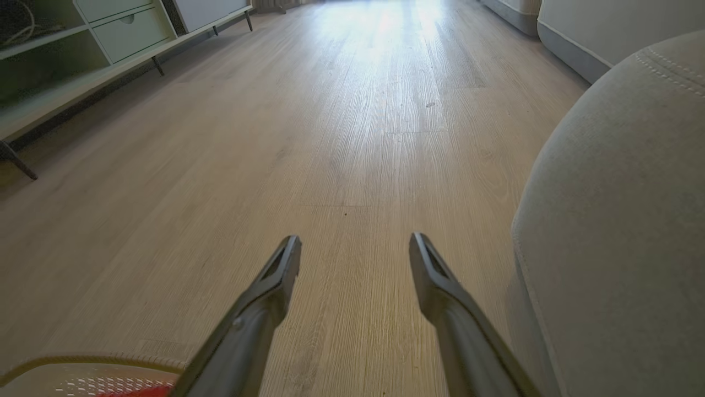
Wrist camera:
* **the point at column 304, row 44 distance to camera:** 5.4 feet
* **more distant: the point at column 521, row 26 or the point at column 475, row 184:** the point at column 521, row 26
* **Euclidean distance the point at column 361, row 224 to the point at column 475, row 184:** 0.9 feet
* **camera proximity the point at column 306, row 38 vs the point at column 167, row 16:** the point at column 167, row 16
* **the point at column 571, row 139 vs the point at column 361, row 224 nearer:** the point at column 571, row 139
* **estimated 3D distance, the point at column 304, row 44 to the point at column 167, row 16:** 2.3 feet
